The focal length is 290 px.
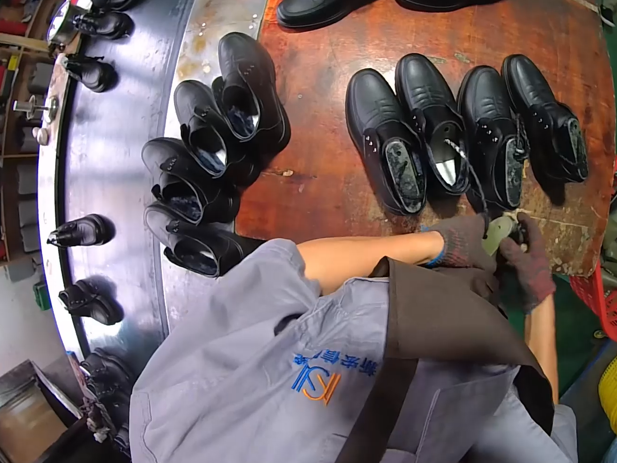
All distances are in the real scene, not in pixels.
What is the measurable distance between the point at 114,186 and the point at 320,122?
68.9 centimetres

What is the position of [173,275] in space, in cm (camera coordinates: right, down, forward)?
(-36.2, 11.8, 71.3)

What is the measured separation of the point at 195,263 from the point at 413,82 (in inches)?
22.09

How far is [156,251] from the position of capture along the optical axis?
0.765m

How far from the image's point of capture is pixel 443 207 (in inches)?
20.91

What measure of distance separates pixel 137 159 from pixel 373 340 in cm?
81.2

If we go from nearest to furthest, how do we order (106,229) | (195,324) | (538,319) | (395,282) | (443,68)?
(195,324), (395,282), (538,319), (443,68), (106,229)

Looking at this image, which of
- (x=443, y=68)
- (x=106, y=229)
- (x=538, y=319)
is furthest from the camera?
(x=106, y=229)

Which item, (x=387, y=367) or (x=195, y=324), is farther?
(x=195, y=324)

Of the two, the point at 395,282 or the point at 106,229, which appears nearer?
the point at 395,282

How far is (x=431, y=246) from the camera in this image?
35.3cm

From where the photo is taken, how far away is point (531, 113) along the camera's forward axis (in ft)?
1.299

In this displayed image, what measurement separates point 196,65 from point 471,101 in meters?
0.634

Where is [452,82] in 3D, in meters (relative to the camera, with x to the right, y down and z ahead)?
(0.285, -0.305, 0.482)

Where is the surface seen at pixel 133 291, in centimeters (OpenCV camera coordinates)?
(-58.7, 20.0, 82.5)

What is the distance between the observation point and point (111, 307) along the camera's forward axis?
2.869 ft

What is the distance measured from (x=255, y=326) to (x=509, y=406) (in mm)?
200

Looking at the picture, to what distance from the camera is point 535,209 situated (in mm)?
485

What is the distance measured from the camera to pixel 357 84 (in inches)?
19.23

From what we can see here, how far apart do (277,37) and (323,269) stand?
522mm

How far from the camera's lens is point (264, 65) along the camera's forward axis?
0.510 m

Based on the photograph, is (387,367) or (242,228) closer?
(387,367)

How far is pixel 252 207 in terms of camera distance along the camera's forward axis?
24.62 inches
